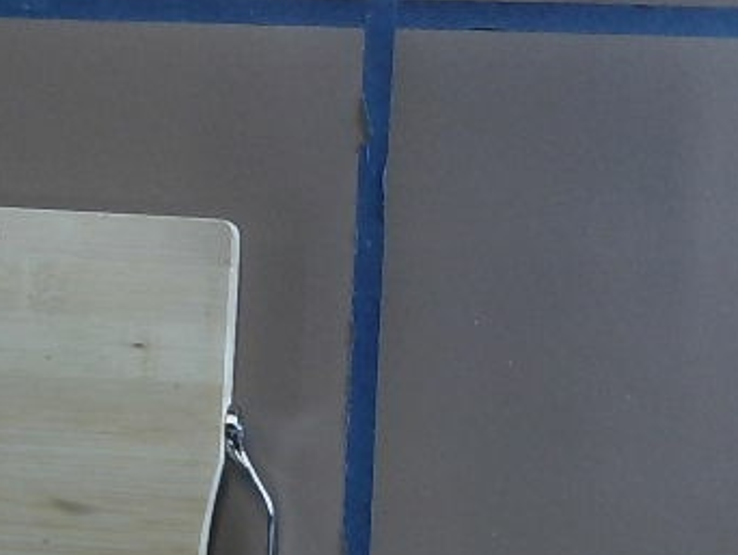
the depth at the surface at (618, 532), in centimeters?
34.2

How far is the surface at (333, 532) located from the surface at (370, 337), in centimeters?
6.9

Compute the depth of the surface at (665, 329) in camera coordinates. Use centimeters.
34.6

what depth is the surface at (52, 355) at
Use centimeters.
33.3

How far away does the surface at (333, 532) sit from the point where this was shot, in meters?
0.341

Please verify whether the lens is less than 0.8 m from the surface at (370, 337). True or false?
true

